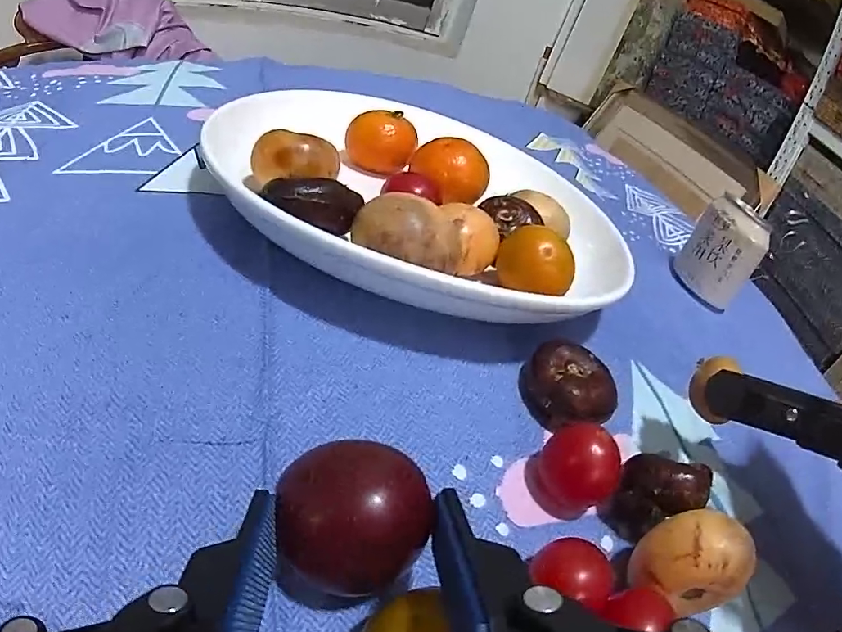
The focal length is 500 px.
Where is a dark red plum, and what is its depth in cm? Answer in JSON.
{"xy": [352, 514], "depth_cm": 11.0}
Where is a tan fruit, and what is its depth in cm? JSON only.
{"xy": [691, 558], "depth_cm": 12.3}
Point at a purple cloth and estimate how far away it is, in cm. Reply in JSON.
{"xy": [109, 22], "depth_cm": 70.8}
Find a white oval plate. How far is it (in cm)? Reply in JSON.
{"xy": [597, 236], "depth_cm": 28.9}
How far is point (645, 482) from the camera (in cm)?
15.5
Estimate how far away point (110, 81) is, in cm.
34.8
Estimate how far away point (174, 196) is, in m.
0.244
